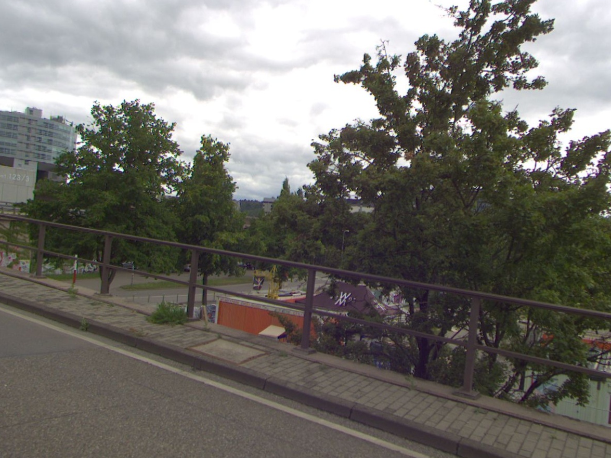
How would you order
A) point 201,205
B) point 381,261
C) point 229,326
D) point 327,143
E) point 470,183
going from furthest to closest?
point 201,205
point 229,326
point 327,143
point 381,261
point 470,183

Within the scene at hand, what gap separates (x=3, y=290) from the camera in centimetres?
858

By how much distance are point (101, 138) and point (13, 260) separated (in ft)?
89.8

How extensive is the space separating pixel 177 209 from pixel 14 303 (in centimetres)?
3025

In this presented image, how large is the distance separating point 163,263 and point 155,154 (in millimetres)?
6615

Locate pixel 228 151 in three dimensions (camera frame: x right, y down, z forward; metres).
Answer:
(-5.79, -5.70, 39.56)

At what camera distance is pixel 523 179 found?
6.89 meters

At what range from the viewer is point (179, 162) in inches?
1380

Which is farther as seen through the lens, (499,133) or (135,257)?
(135,257)

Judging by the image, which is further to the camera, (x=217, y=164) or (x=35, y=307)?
(x=217, y=164)

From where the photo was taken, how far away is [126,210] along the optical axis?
31.7 m

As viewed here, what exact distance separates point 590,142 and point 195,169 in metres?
35.1

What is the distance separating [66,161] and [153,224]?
7450 millimetres

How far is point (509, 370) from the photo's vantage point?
98.2ft

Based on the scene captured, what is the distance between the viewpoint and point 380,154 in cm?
900

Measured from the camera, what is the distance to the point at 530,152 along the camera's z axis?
7.01 meters

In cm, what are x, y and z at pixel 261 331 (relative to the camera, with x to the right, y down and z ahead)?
(-203, 462, 2387)

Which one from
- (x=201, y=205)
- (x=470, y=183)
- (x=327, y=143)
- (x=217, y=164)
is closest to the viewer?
(x=470, y=183)

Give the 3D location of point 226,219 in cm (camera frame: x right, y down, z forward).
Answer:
(-569, -64, 3783)

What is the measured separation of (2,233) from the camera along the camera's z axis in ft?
158

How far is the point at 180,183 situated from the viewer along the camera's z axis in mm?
37484

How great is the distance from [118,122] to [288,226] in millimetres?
23066

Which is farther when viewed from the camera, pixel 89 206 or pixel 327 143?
pixel 89 206
